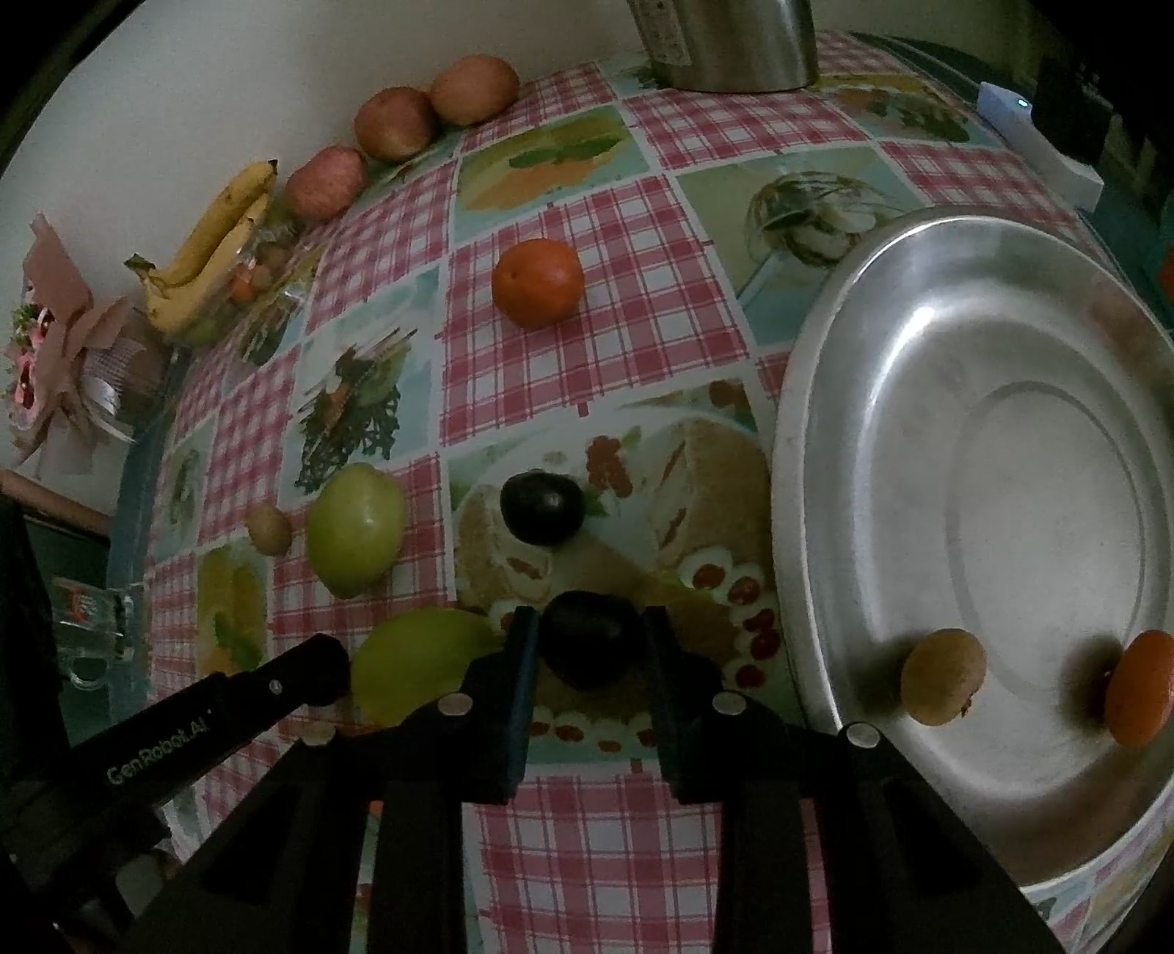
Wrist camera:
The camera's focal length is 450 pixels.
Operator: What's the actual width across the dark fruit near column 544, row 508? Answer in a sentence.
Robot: The real width of the dark fruit near column 544, row 508 is roughly 26 mm.
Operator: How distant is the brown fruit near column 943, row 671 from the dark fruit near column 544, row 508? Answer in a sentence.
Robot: Measured point to point, the dark fruit near column 544, row 508 and the brown fruit near column 943, row 671 are 120 mm apart.
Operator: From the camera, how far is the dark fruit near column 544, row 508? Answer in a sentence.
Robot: From the lens, the dark fruit near column 544, row 508 is about 131 mm away.
